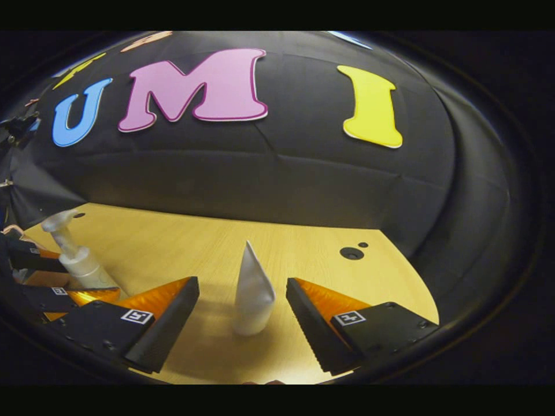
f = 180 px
Guess how far the surface at column 117, row 176 is from the lens.
around 0.366 m
Range to the surface at column 148, row 172?
around 0.375 m
Tell me the distance between the camera and the surface at column 291, row 234.
around 0.420 m
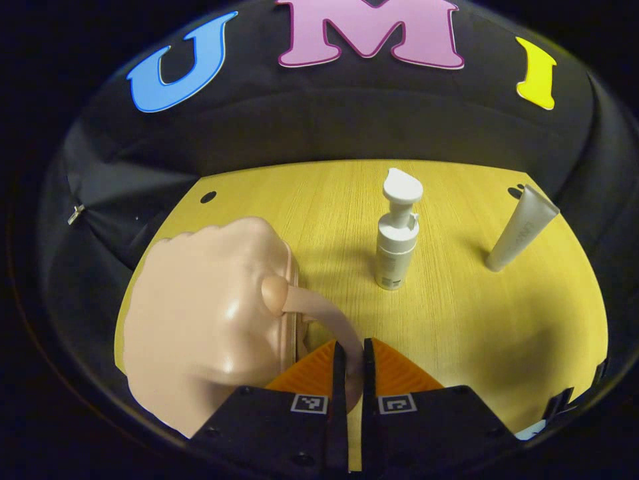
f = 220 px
Guess how far the surface at column 474, row 229 is from the lens.
around 0.332 m
Range to the surface at column 387, row 93?
around 0.329 m
Tell me the distance between the camera and the surface at column 444, row 309.
around 0.255 m
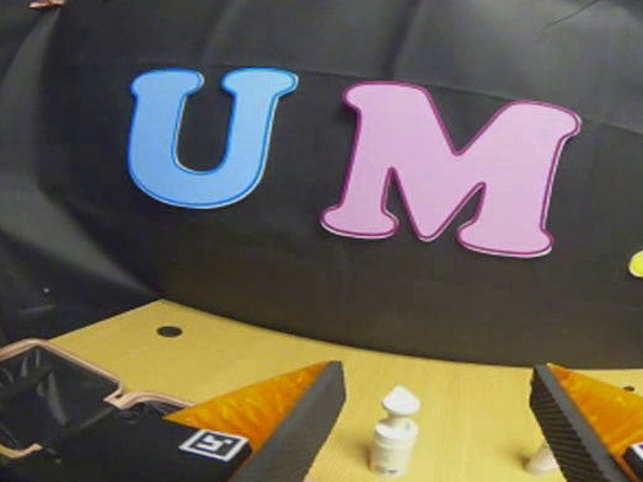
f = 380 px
Guess how far the surface at column 379, row 159 is from the lens.
around 0.563 m
Range to the surface at column 604, row 477?
around 0.048 m
Tell me the distance between the camera and the surface at column 223, row 129.
around 0.632 m
